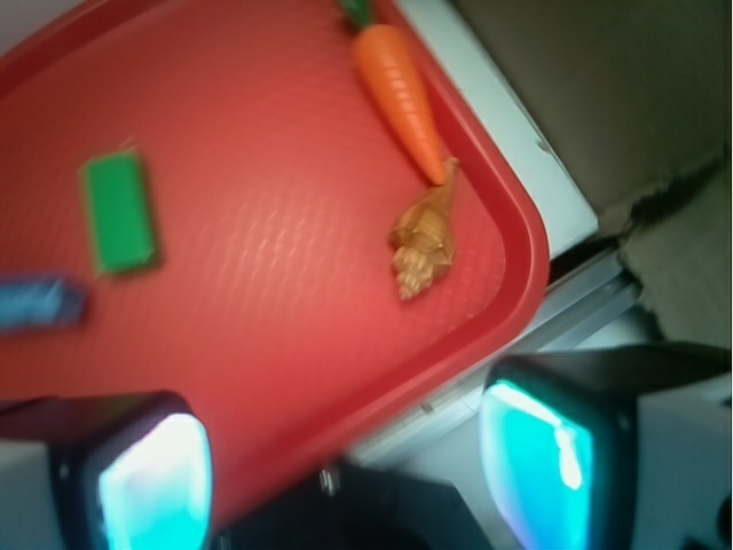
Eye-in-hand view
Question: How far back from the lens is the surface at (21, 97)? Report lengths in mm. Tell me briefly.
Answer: Its depth is about 210 mm.

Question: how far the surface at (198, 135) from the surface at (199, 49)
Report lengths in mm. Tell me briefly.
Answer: It's about 57 mm.

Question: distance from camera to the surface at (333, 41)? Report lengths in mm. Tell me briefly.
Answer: It's 222 mm away.

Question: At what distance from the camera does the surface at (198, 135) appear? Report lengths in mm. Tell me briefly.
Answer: Estimated at 209 mm.

